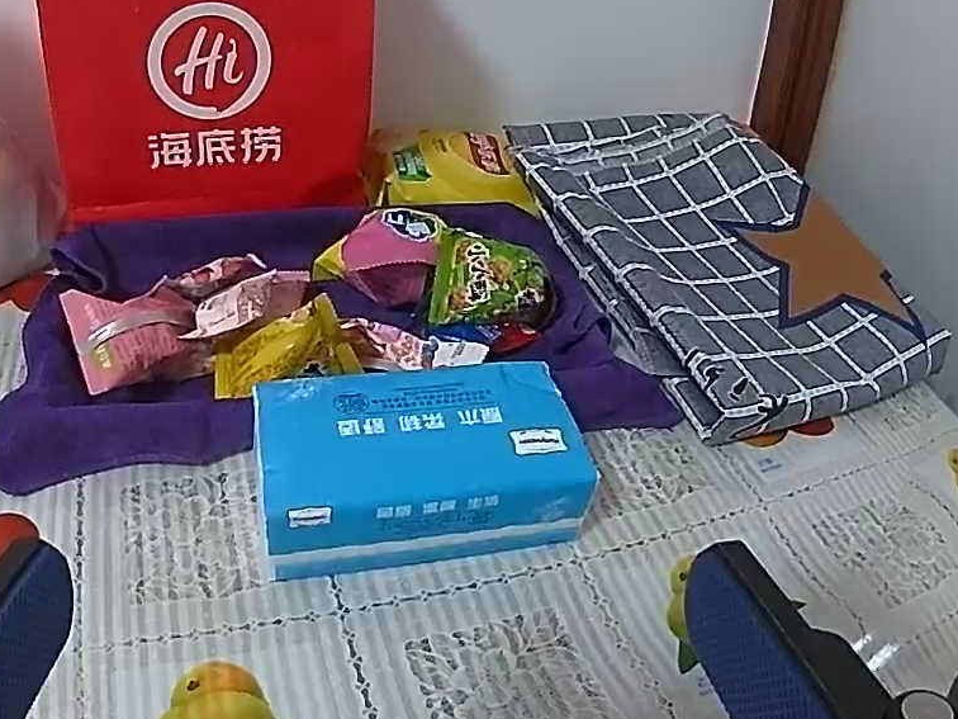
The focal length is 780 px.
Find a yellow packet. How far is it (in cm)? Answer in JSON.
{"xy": [445, 166], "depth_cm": 62.3}
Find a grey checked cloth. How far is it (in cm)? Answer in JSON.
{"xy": [643, 200], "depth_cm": 61.8}
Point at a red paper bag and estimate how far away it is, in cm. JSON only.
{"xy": [205, 18], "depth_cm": 48.0}
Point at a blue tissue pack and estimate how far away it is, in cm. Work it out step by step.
Position in the image: (403, 464)
Opposite edges: (261, 482), (584, 446)
Span in the image = √((584 − 261)² + (482 − 446)²) = 325 px
Real span ≈ 15.2 cm
Depth = focal length × real span ÷ span in the image = 780 × 15.2 ÷ 325 = 36.5 cm
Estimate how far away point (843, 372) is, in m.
0.473
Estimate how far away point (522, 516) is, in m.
0.358
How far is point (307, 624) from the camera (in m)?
0.342
